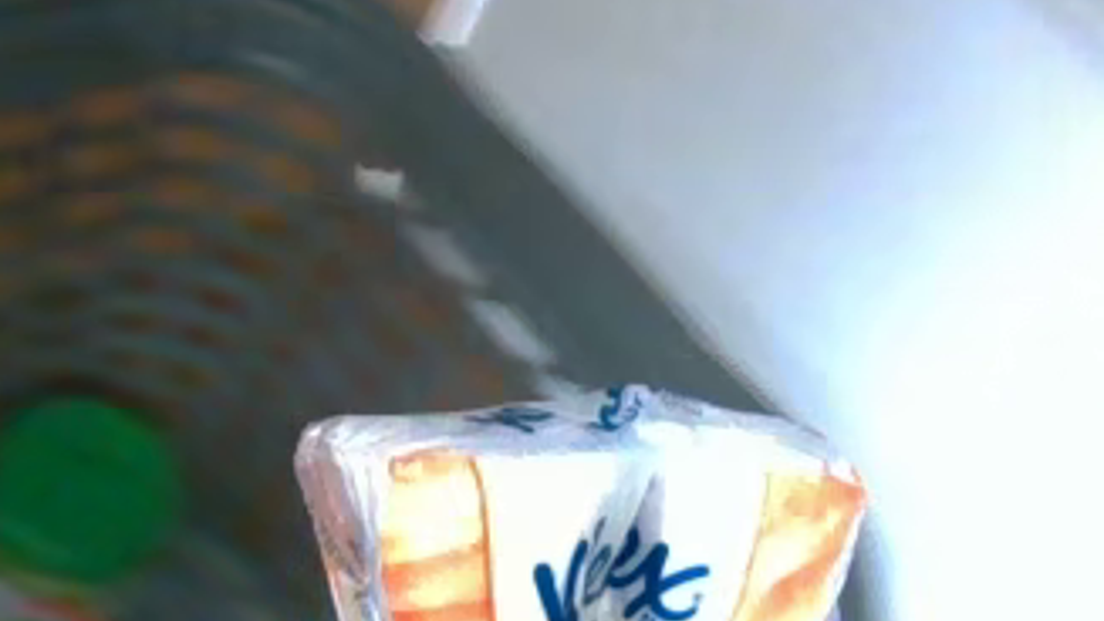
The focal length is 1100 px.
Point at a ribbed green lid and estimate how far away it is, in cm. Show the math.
Pixel: (79, 487)
Opposite edges: (57, 579), (107, 404)
Span in the image = √((107 − 57)² + (579 − 404)²) = 182 px
Physical span ≈ 6.9 cm
Depth = focal length × physical span ÷ span in the image = 1100 × 6.9 ÷ 182 = 41.7 cm
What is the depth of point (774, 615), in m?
0.103
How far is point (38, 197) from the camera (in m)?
0.352
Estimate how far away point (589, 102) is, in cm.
63.3
